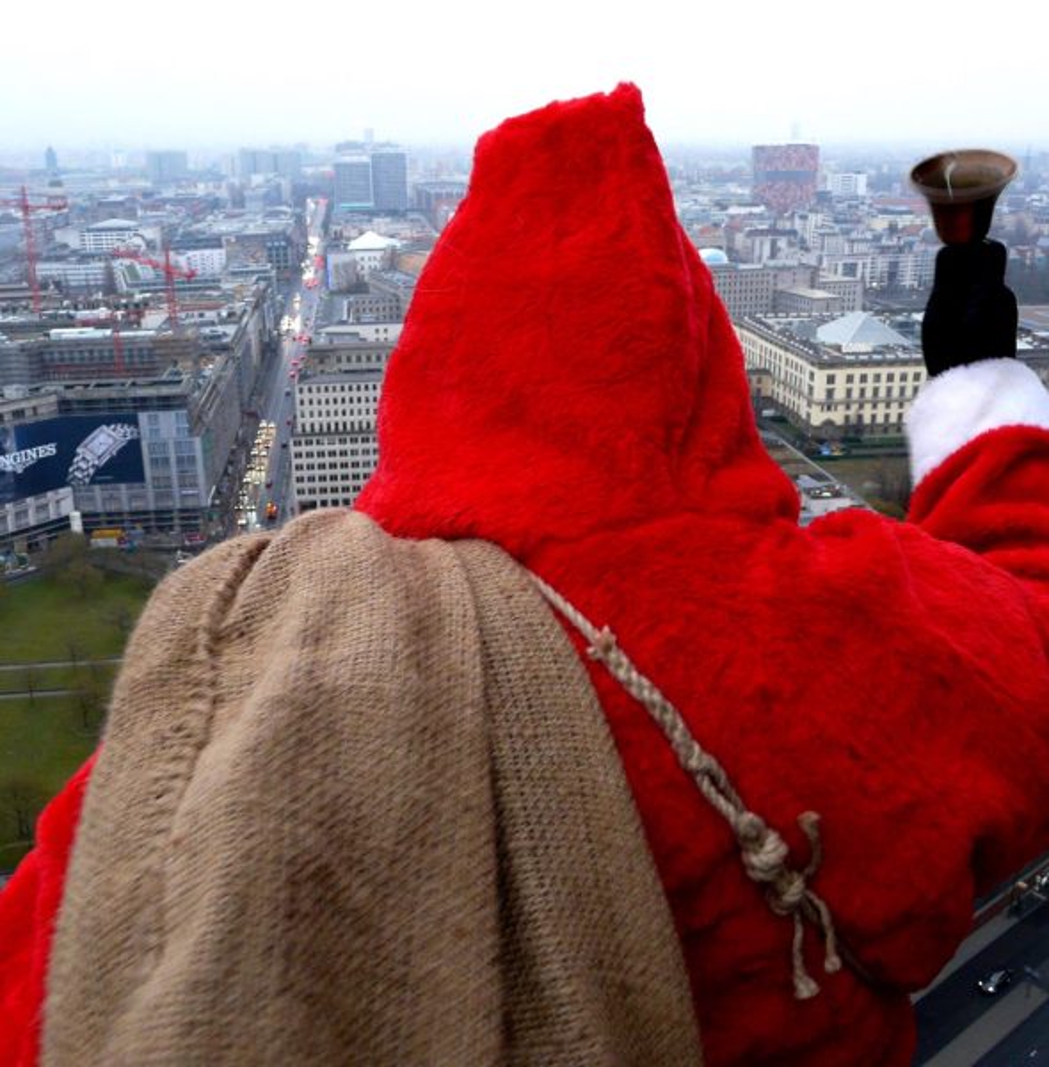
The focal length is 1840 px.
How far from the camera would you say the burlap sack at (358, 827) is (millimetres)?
1233 millimetres, roughly.
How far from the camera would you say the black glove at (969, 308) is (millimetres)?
1795 millimetres, roughly.
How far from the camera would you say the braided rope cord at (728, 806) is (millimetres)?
1397 millimetres, roughly.
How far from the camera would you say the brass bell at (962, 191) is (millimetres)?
1774 millimetres, roughly.
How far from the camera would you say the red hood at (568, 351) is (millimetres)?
1500 millimetres, roughly.
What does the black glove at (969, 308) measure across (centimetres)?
Best guess: 8.7 centimetres.
